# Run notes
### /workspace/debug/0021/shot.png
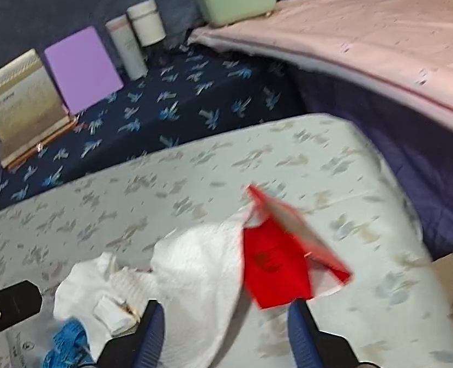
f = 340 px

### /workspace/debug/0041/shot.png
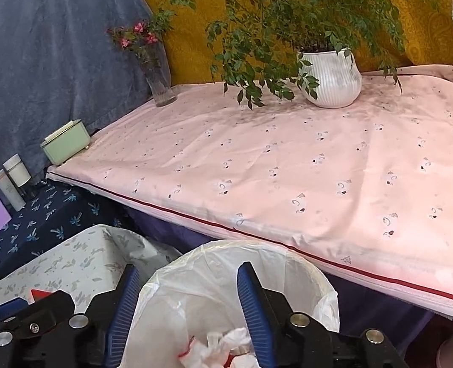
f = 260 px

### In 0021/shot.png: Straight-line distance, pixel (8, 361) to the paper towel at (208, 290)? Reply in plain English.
roughly 9.0 inches

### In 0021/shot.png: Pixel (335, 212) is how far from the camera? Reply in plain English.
11.3 inches.

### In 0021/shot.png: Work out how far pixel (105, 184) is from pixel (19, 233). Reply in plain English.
It's about 6.2 inches.

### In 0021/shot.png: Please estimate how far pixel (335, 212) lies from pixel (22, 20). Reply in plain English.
Straight line: 36.4 inches.

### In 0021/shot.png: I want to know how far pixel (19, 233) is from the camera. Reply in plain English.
Depth: 16.9 inches.

